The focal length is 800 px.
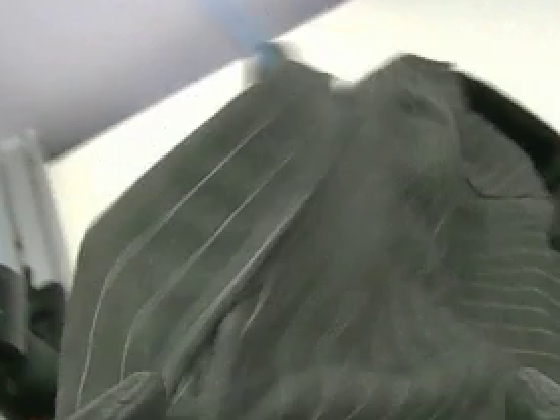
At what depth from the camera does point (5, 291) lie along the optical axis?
0.562m

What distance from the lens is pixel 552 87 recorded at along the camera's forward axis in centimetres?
64.4

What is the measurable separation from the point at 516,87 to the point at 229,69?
280mm

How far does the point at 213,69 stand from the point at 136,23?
98 millimetres

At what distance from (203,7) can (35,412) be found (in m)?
0.411

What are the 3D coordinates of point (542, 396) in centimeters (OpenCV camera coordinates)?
(4.2, 2.9, 12.1)

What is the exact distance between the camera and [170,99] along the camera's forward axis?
0.796m

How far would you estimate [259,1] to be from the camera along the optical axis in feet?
2.653

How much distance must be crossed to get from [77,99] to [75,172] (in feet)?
0.268

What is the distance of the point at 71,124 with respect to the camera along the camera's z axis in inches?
33.03

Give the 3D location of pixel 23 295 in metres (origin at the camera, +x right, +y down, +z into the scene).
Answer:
(-0.183, 0.062, 0.581)

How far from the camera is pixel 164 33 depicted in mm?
801

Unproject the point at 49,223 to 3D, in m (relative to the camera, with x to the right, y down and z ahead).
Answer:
(-0.212, 0.014, 0.756)

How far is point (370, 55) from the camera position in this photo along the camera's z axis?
73.7 centimetres

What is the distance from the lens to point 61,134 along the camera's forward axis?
84.3 cm

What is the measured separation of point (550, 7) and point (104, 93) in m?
0.435

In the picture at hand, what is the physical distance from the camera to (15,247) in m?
0.752
